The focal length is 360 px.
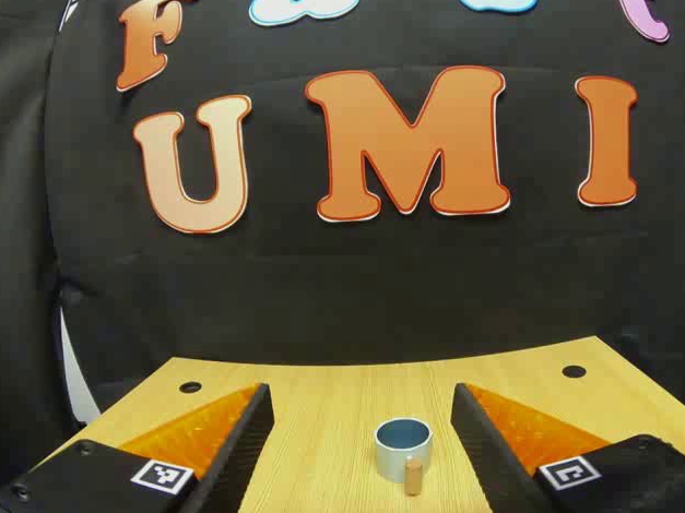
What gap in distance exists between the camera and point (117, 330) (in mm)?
757

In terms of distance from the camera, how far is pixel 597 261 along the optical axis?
2.110 ft

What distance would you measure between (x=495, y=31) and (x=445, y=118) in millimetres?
250

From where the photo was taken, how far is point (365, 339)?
770 millimetres

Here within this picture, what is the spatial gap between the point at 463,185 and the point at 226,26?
24.84 inches

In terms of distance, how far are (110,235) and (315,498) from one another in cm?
75.5

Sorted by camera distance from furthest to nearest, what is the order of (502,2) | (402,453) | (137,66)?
1. (137,66)
2. (502,2)
3. (402,453)

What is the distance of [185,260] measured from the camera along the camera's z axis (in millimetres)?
744

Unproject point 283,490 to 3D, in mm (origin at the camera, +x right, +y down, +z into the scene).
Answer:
(-98, 409, 421)

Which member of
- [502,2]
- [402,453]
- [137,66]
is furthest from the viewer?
[137,66]

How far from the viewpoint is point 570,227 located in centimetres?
62.3

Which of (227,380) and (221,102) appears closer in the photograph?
(221,102)

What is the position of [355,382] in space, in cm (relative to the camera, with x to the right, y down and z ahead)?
(2.5, 31.8, 73.9)

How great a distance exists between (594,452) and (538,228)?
2.168 ft

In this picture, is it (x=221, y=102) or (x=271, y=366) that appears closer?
(x=221, y=102)

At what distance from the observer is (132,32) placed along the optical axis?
23.34 inches

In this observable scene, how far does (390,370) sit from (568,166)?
0.64 m

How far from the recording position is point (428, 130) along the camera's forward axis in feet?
1.91

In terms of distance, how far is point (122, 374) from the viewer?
30.25 inches

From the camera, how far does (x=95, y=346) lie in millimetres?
717

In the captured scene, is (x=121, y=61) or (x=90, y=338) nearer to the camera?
(x=121, y=61)

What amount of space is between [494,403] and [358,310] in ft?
2.03

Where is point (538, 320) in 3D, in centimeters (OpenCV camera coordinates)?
(44.5, 17.4, 71.5)
